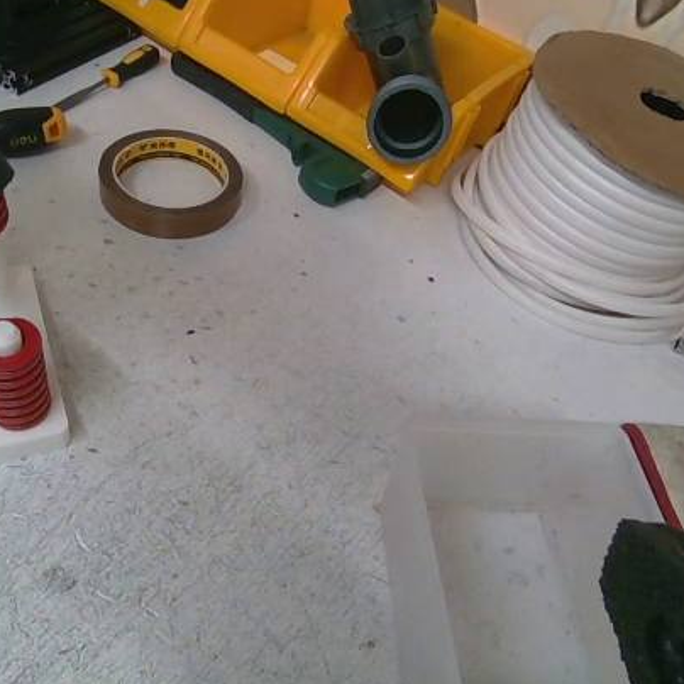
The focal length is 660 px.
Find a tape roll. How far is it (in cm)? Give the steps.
Position in the image: (154, 220)
Edges: (100, 184), (242, 184)
Apparent span = 242 − 100 = 142 px
Physical span ≈ 9.6 cm
Depth = focal length × physical span / apparent span = 660 × 9.6 / 142 = 44.6 cm
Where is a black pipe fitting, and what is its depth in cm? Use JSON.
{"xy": [391, 4], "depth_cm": 45.2}
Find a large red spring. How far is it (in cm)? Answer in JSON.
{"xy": [9, 346], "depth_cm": 28.4}
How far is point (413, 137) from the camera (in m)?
0.463
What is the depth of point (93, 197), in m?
0.452
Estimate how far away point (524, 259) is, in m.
0.440
